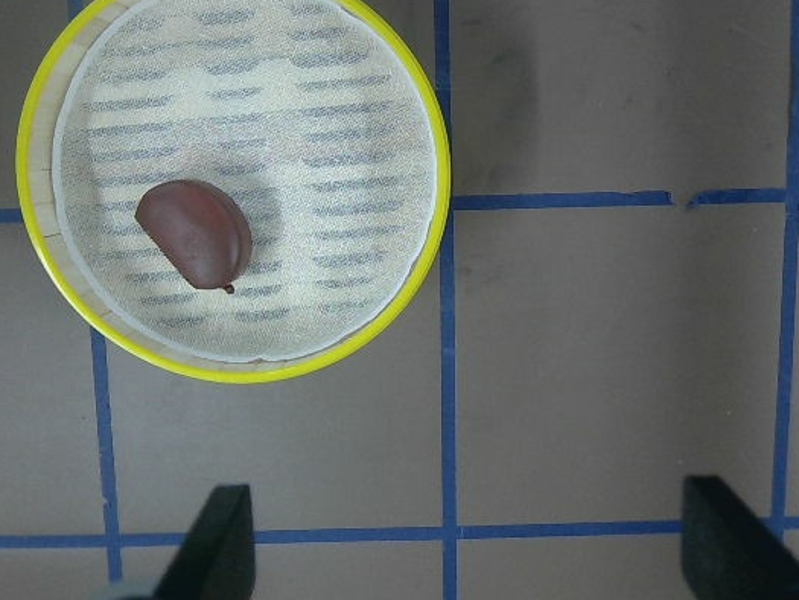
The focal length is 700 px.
**Please say distance from gripper finger tip until the yellow-rimmed steamer tray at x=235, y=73.**
0.297m

